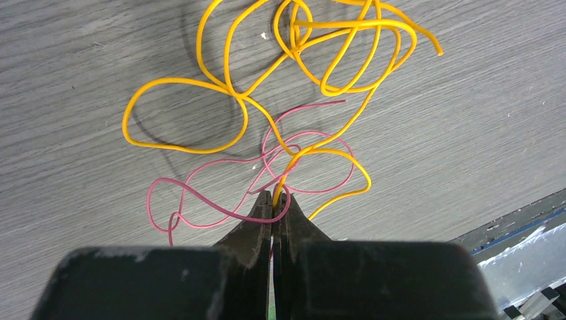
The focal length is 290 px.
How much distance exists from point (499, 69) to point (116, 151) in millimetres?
234

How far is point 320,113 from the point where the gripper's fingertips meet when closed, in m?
0.052

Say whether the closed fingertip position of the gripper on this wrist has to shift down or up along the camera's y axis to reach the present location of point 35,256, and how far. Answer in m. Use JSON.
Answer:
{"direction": "down", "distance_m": 0.034}

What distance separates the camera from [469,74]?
0.181 metres

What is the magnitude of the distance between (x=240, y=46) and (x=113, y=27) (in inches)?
1.89

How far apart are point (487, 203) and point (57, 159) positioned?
1.219 feet

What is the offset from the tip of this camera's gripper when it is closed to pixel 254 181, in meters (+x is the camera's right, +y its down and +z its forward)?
(-0.014, -0.006, 0.025)

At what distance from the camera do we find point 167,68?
120mm

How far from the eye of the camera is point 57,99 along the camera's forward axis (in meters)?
0.113

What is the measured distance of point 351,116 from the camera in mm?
170

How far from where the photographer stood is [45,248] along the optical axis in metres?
0.154

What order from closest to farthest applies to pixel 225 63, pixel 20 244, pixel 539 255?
pixel 225 63 < pixel 20 244 < pixel 539 255

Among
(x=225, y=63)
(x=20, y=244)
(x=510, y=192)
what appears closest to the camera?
(x=225, y=63)

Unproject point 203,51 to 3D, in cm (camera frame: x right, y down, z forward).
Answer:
(-3.3, -4.6, 12.0)

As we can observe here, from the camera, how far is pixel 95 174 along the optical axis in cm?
13.8

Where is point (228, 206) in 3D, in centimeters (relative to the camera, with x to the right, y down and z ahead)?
(-3.4, 2.9, 18.1)

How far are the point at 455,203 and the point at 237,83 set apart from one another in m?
0.254

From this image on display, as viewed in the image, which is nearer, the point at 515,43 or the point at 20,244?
the point at 20,244

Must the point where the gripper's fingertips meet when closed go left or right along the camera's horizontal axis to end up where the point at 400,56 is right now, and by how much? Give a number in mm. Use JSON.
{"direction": "right", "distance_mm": 66}

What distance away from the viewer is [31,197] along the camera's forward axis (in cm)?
13.4

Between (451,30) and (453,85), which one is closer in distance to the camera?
(451,30)

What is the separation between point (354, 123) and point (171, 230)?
0.421ft

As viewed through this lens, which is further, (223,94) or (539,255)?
(539,255)

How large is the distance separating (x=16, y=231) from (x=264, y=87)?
14.2 centimetres

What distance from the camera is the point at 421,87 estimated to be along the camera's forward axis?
6.85 inches

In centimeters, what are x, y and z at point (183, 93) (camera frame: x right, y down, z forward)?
(-4.4, -3.0, 12.8)

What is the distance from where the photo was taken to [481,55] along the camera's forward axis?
0.573ft
